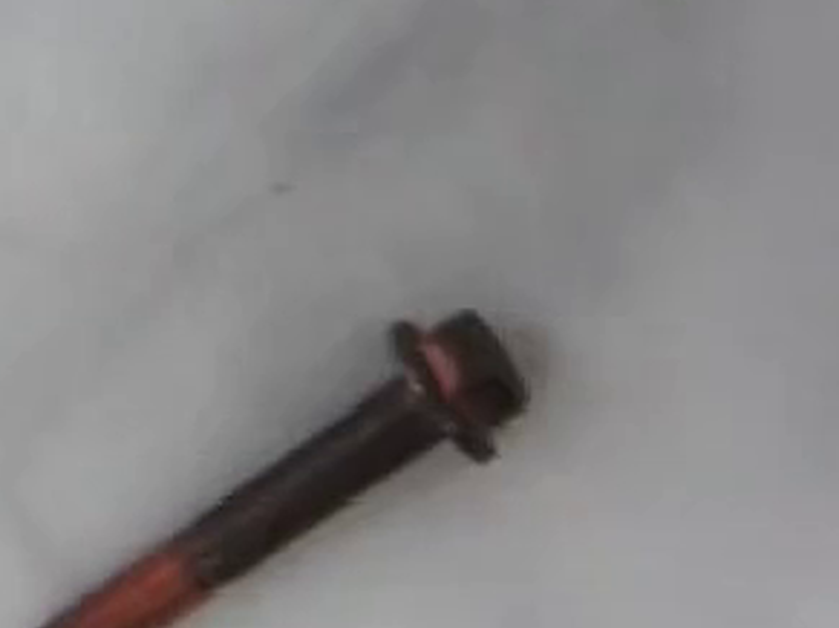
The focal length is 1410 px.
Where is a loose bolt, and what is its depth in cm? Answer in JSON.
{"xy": [275, 499], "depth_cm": 19.1}
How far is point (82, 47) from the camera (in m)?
0.19
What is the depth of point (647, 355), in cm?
18.9
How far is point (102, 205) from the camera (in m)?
0.19
